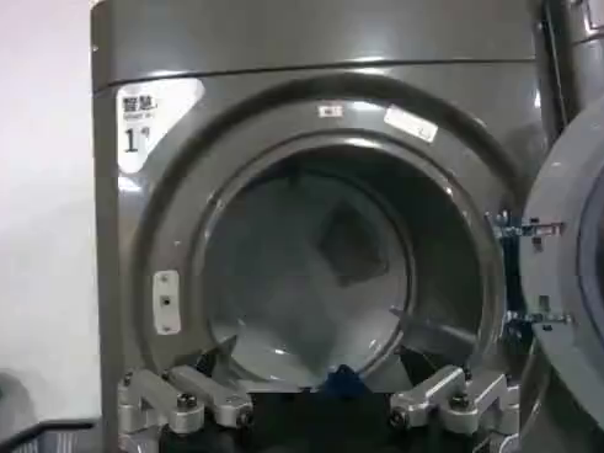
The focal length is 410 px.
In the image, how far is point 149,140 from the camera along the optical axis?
16.4cm

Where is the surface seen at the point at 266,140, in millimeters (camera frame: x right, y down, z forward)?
(-16, -38, 179)

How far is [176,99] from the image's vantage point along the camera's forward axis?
164 millimetres

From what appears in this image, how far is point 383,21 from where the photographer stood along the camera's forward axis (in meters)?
0.174

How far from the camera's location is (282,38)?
0.170 m

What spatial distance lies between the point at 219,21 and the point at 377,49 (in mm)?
68

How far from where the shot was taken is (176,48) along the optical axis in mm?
166

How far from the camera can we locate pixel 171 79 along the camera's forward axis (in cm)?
16.4

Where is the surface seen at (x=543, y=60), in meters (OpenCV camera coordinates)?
(0.105, -0.073, 0.182)

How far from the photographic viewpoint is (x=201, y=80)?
0.544ft

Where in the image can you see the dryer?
[322,49]

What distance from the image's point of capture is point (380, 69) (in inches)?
7.05
